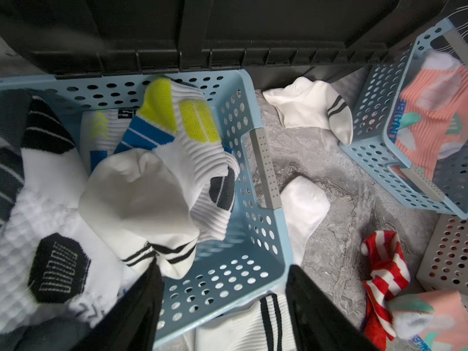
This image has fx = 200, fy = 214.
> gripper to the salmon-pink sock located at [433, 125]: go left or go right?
right
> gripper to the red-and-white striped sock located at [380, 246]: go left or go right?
right
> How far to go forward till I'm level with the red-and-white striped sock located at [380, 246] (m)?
0.173m
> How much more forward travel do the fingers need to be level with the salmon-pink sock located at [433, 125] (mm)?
261mm
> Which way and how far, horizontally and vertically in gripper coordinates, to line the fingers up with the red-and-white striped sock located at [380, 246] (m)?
0.259m right, then 0.171m down
